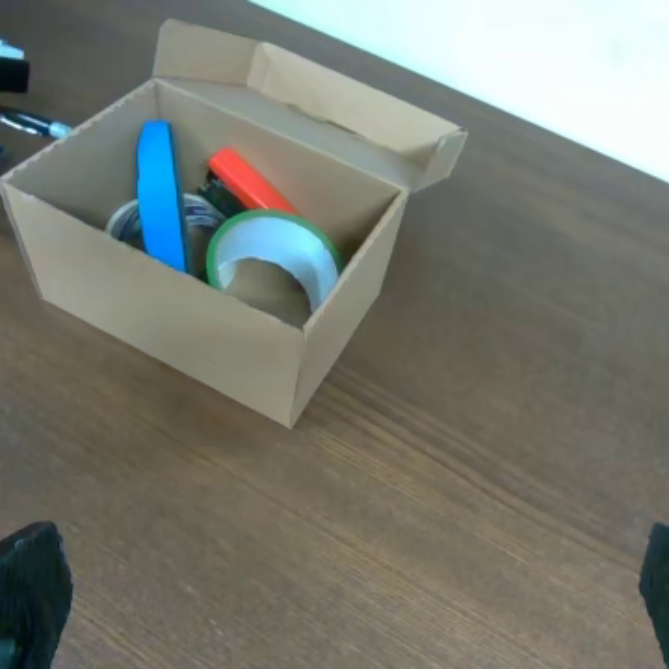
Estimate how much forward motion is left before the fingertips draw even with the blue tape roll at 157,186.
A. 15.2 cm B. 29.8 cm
B

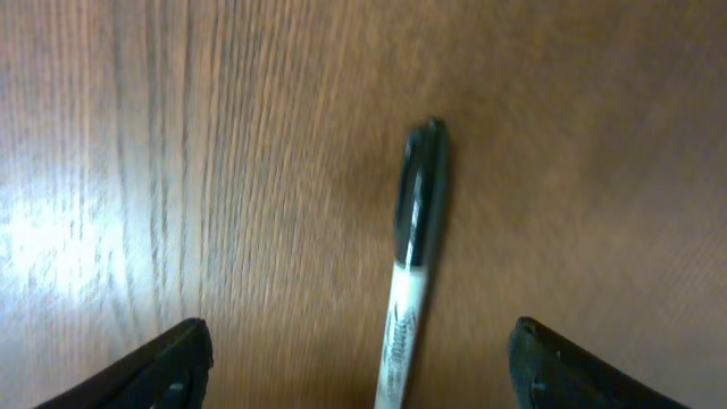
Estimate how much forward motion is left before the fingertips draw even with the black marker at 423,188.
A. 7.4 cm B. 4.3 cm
B

